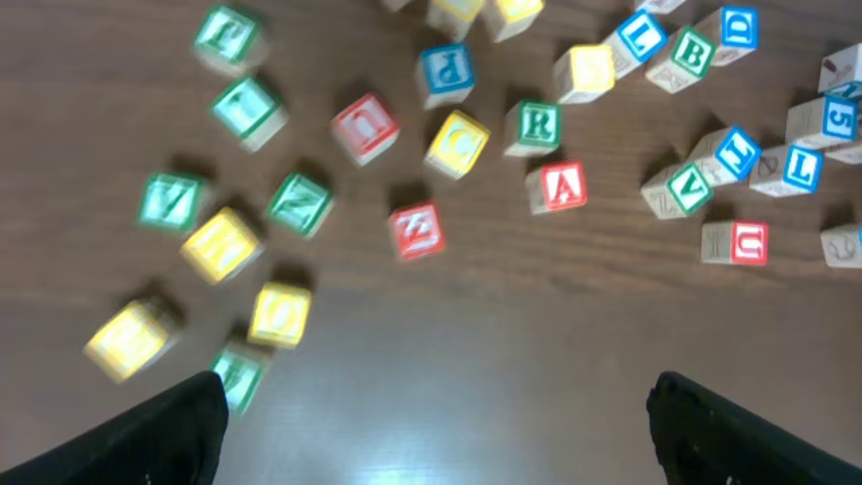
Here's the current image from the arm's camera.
the cube near [220, 249] offset left or right of the gripper: Left by 12.8 centimetres
the wooden block near [785, 174] side-to-side offset from the gripper axis: Right by 26.3 centimetres
TCP approach offset of the cube near [220, 249]: 16.1 centimetres
gripper advance to level with the wooden block near [785, 174]: 24.3 centimetres
